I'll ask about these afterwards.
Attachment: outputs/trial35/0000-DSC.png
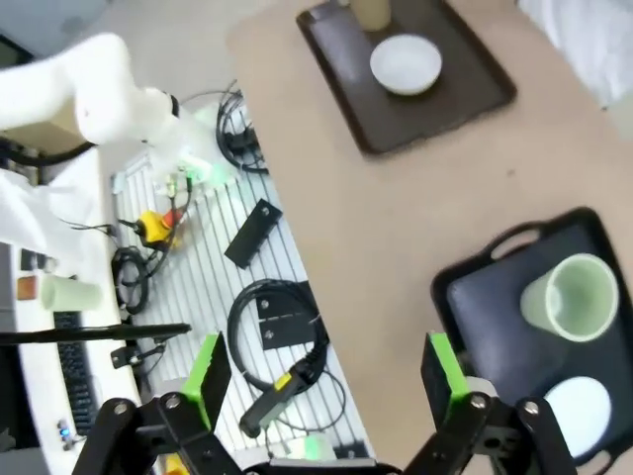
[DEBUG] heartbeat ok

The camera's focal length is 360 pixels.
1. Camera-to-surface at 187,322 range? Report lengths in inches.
About 30.7 in
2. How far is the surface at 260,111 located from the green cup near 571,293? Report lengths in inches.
About 23.8 in
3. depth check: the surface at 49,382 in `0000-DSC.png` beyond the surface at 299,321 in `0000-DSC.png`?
Yes
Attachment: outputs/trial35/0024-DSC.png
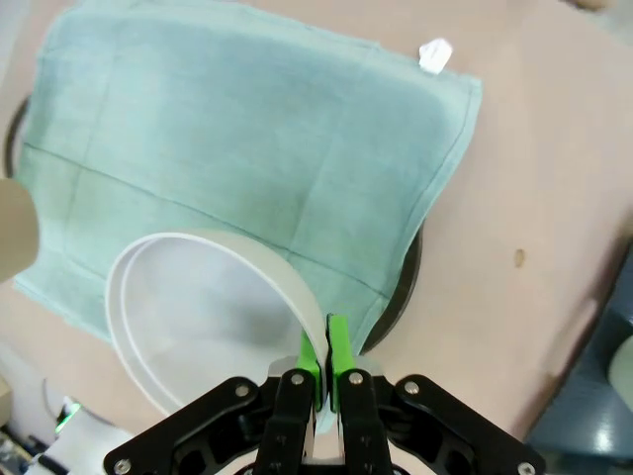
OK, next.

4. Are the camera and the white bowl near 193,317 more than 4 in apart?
Yes
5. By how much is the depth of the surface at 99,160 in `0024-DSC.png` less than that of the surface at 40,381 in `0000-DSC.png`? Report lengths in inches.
21.7 in
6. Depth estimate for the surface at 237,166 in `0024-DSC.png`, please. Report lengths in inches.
About 10.7 in
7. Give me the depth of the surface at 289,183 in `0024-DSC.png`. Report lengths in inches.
About 10.7 in
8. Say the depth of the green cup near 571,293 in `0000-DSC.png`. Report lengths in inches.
About 15.2 in
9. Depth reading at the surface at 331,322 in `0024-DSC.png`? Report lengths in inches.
About 5.5 in
